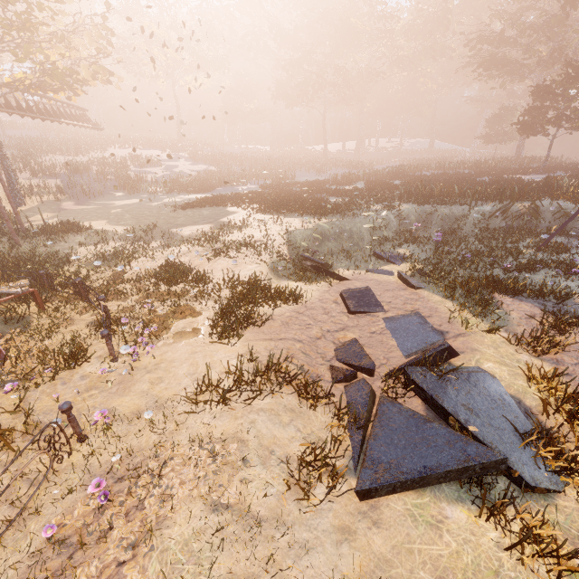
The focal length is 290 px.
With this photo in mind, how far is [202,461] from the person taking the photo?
4.02 meters

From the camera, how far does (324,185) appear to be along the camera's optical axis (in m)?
24.8

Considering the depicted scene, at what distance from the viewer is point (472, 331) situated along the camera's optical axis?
709 cm

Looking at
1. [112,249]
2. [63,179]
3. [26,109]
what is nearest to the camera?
[112,249]

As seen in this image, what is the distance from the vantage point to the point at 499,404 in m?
4.99

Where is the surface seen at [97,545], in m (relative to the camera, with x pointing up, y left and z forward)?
(-2.85, 2.15, 3.23)

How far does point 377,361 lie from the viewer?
6270 millimetres

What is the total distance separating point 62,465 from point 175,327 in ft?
11.8

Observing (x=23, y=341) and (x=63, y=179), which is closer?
(x=23, y=341)

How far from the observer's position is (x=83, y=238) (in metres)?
14.1

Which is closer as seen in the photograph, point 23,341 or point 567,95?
point 23,341

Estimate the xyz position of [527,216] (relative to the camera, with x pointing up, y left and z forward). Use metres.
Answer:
(3.79, -12.41, 15.07)

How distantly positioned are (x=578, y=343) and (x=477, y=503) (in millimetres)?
5141

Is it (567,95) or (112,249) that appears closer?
(112,249)

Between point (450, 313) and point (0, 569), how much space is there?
9169mm

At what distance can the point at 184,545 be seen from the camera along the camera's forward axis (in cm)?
319

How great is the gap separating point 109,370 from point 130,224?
45.1 feet

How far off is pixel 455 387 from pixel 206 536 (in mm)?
4457

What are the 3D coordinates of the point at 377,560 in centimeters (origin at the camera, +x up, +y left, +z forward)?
(-306, -100, 327)

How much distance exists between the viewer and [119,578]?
9.71 ft

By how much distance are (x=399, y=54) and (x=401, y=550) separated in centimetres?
6218

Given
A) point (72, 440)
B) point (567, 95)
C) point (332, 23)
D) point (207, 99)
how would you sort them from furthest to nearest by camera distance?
point (207, 99) → point (332, 23) → point (567, 95) → point (72, 440)

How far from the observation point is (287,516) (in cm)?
363
